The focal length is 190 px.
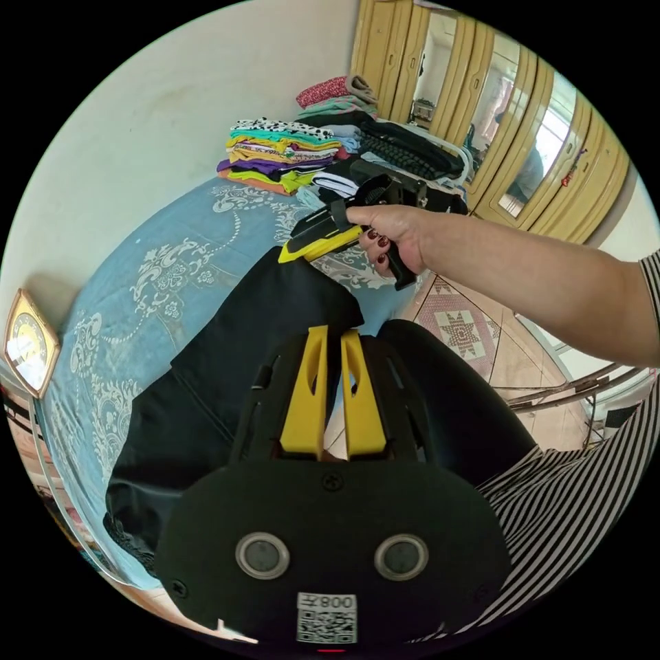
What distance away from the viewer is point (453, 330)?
3.943ft

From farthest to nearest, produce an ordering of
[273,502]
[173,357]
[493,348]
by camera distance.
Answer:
[493,348], [173,357], [273,502]

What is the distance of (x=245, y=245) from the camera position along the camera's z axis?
1.680ft

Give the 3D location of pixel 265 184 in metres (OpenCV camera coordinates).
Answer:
(-0.268, -0.609, 0.614)

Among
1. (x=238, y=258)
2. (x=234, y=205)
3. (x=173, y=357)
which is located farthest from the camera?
(x=234, y=205)

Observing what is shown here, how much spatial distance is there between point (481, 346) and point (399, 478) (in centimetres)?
154.1

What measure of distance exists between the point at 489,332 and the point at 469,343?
0.891 feet

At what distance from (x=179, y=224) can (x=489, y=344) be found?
6.454ft

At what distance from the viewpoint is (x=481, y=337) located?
1.189m

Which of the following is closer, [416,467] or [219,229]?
[416,467]

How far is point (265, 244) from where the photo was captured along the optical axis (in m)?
0.516

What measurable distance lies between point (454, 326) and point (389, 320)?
3.457 ft

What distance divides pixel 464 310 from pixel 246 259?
1488mm

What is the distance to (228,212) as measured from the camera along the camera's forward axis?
22.88 inches

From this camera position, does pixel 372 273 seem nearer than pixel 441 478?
No

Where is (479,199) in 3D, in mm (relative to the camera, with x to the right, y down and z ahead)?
(1091, -1005, 956)

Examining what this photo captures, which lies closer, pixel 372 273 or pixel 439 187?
pixel 372 273

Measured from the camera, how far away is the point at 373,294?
0.464m

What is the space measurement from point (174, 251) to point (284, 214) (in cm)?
41.0

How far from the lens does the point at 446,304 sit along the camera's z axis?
1290 millimetres

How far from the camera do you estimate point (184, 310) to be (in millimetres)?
416

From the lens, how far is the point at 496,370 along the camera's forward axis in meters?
1.085

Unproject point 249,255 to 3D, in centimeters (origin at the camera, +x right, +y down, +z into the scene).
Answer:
(-23.4, -22.8, 49.6)
